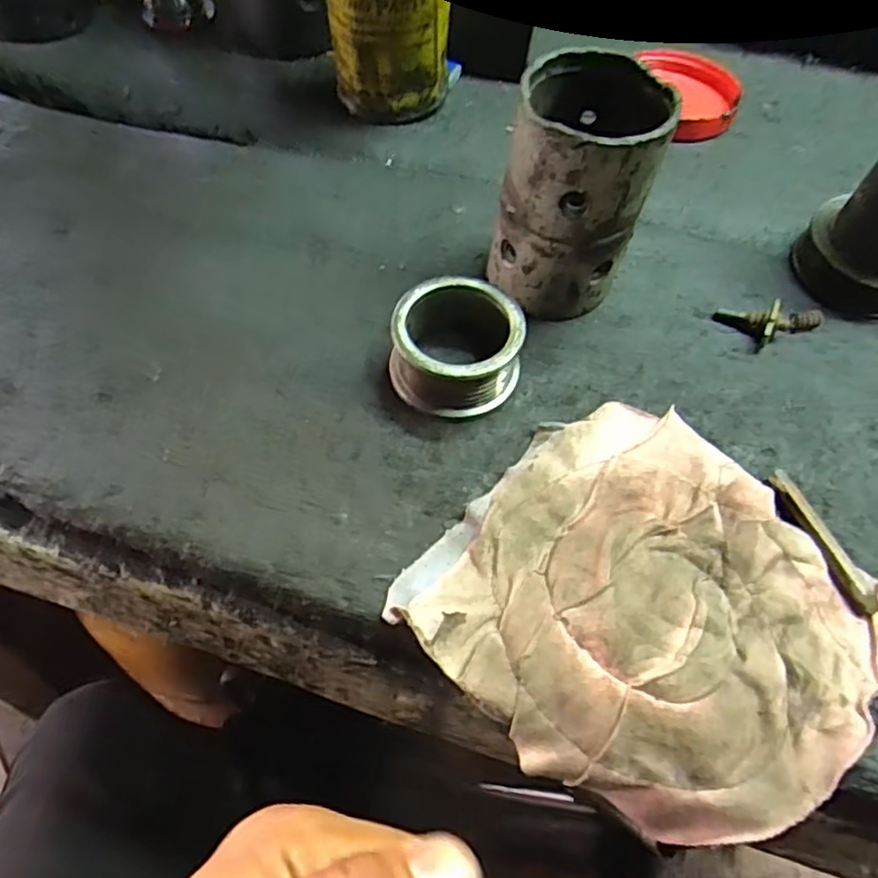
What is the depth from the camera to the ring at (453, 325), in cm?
31.7
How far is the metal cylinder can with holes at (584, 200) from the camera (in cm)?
32.5
